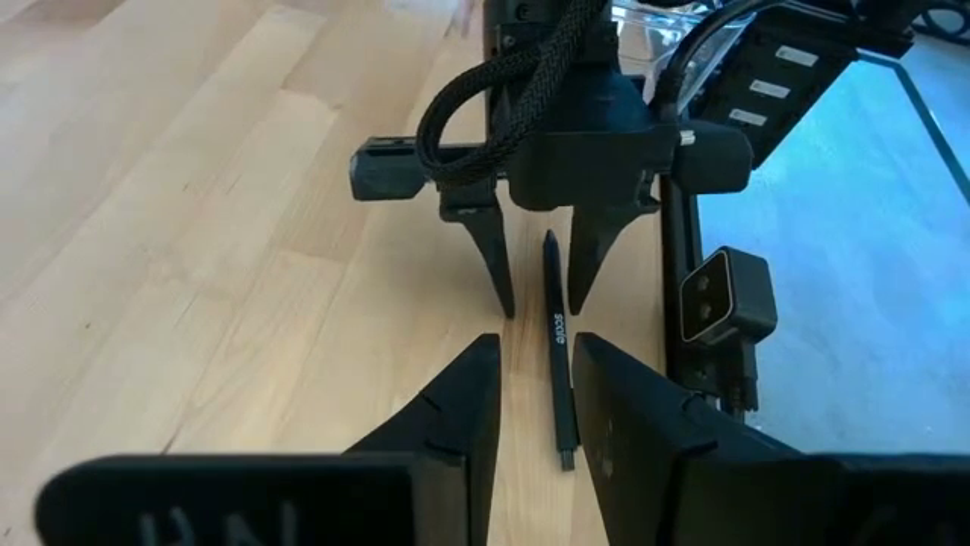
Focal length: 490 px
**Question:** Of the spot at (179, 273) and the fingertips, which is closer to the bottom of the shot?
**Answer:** the fingertips

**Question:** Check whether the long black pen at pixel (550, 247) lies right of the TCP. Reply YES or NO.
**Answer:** YES

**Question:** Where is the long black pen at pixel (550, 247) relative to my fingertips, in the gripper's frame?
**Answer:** right: 2.8 cm; down: 3.2 cm; forward: 20.1 cm

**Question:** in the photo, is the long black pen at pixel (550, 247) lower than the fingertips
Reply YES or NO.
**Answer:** NO

